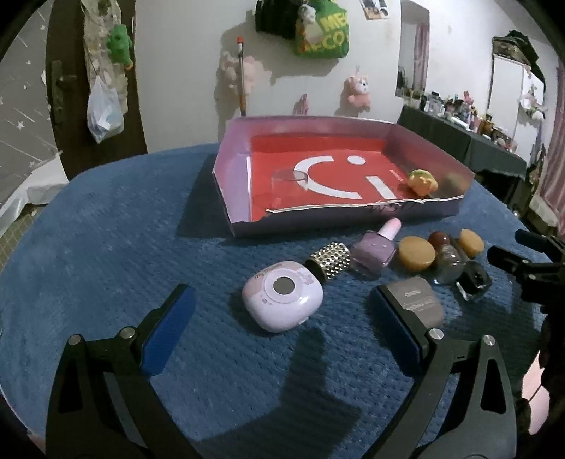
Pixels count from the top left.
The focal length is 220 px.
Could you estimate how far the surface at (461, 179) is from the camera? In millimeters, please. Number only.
225
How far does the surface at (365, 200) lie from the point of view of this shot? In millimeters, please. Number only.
257
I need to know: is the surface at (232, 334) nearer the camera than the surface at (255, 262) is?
Yep
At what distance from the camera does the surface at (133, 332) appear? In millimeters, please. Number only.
62
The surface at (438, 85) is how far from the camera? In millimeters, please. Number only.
1136
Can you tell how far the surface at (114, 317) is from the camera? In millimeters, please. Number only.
125
